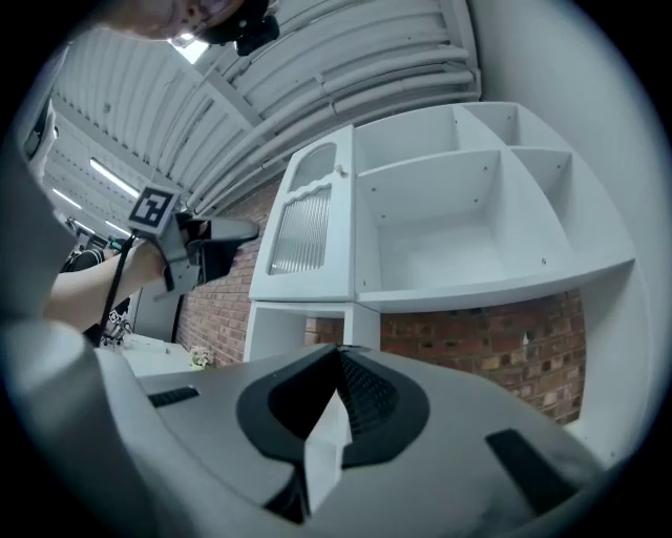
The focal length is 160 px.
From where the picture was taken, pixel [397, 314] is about 0.515m away.
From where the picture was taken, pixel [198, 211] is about 1.849m away.
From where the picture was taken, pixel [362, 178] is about 0.394m away.
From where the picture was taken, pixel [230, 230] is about 0.210m away.
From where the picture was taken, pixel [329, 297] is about 0.287m away.
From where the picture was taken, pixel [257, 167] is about 1.352m away.
